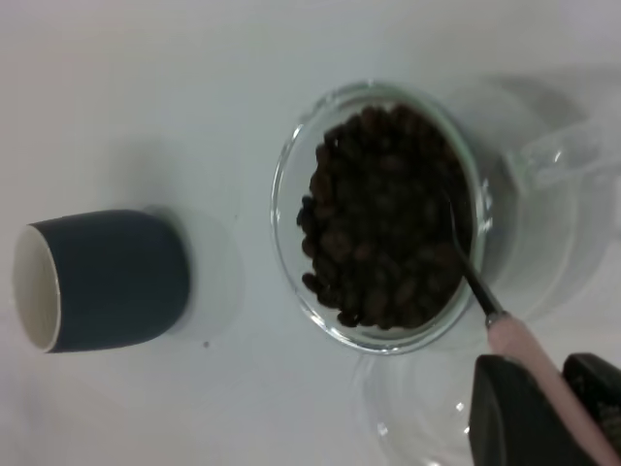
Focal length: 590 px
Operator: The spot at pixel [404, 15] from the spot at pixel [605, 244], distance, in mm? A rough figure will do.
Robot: They're about 129 mm apart.
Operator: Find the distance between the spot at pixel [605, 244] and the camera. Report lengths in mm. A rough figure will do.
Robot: The camera is 212 mm from the spot at pixel [605, 244].
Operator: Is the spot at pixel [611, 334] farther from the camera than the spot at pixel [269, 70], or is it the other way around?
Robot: The spot at pixel [269, 70], I'd say.
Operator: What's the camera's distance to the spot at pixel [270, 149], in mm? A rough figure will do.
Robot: Maybe 331 mm.
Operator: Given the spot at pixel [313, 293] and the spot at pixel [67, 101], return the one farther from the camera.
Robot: The spot at pixel [67, 101] is the farther one.
